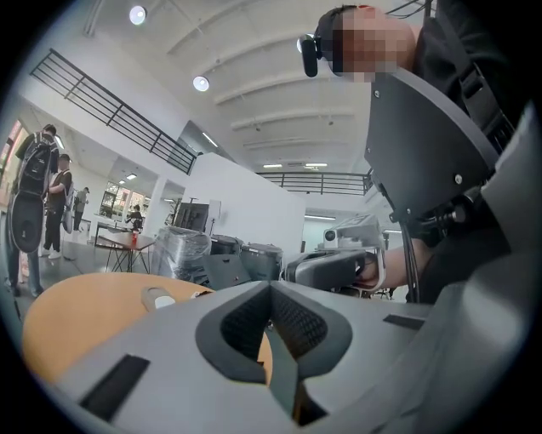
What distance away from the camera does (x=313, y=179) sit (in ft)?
18.84

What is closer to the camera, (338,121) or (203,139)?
(338,121)

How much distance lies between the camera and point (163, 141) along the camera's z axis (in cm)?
381.5

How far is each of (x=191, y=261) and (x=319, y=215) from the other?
5526 millimetres

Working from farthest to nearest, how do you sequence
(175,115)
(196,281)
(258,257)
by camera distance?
(175,115) > (258,257) > (196,281)

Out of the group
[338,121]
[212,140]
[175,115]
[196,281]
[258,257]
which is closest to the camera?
[196,281]

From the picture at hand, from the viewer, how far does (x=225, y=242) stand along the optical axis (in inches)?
100.95

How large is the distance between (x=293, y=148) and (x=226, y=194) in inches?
248.97

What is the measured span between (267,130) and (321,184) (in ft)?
16.14

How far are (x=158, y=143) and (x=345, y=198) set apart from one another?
794.0 cm

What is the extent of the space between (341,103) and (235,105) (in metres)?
5.57

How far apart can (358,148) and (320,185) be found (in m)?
4.13

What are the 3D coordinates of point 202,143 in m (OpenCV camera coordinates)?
(-4.742, -5.061, 7.440)

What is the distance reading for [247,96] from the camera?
198.27 inches

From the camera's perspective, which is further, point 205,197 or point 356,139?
point 356,139

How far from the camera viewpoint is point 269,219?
3.53 m

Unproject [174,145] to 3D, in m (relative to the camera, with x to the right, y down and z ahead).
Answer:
(-4.379, -3.264, 4.536)

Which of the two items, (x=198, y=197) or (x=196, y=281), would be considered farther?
(x=198, y=197)

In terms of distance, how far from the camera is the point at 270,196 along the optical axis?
367.2 centimetres

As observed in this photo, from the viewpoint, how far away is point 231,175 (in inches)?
169.51

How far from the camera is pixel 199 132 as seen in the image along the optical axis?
21.265 feet

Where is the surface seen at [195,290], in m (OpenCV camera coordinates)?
(-0.662, 0.651, 0.942)

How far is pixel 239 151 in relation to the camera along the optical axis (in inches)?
325.98
